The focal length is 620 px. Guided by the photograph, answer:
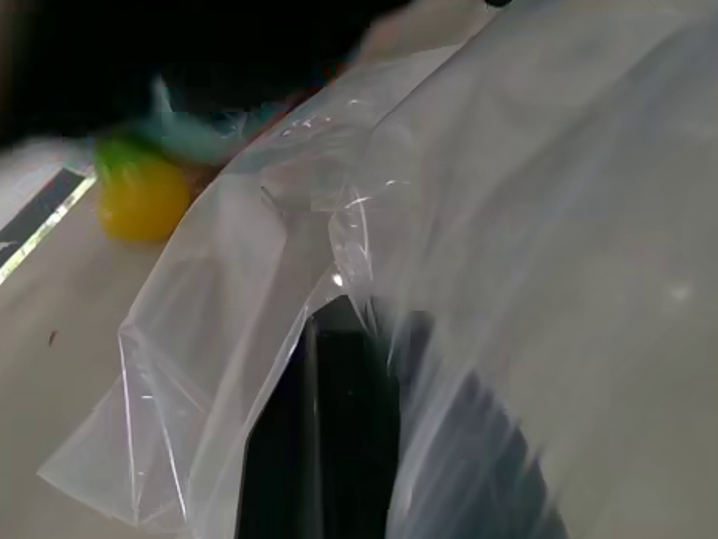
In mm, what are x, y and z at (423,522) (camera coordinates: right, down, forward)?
(7, 28, 67)

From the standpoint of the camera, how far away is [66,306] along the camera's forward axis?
344 millimetres

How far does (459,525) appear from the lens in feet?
0.211

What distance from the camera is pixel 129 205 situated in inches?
14.68

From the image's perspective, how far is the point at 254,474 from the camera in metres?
0.070

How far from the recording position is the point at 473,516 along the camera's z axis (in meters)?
0.064

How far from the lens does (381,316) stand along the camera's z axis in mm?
96

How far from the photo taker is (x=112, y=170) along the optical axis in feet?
1.250

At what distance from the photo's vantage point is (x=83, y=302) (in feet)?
1.107

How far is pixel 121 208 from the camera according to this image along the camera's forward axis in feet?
1.229
